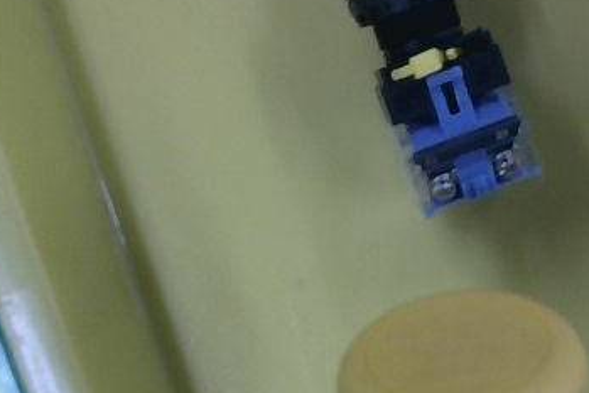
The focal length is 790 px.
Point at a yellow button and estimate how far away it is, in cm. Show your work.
Position in the image: (458, 376)
Edges: (340, 377), (584, 377)
Apparent size = 584 - 340 = 244 px
Actual size: about 4.3 cm
Depth = focal length * actual size / apparent size = 790 * 4.3 / 244 = 13.9 cm
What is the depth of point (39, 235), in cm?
18.2
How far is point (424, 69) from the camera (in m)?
0.17
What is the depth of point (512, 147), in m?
0.18
